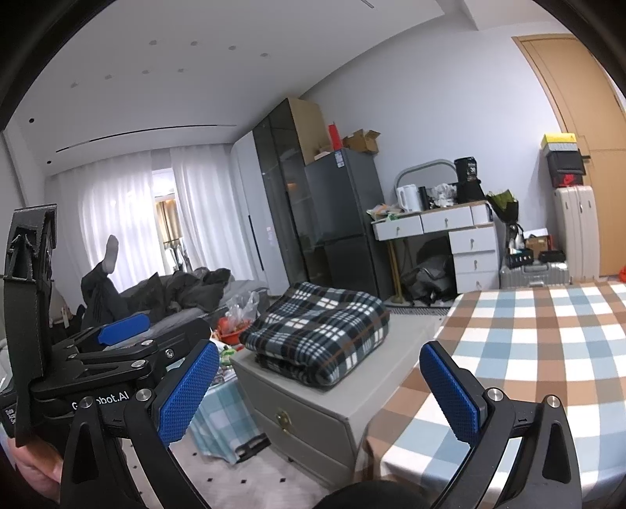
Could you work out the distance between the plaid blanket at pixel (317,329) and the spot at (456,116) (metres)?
The distance separating the plaid blanket at pixel (317,329) and the spot at (456,116) is roughly 1.9 metres.
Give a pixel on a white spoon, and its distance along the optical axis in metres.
I'd need a view that shows the white spoon, and this one doesn't.
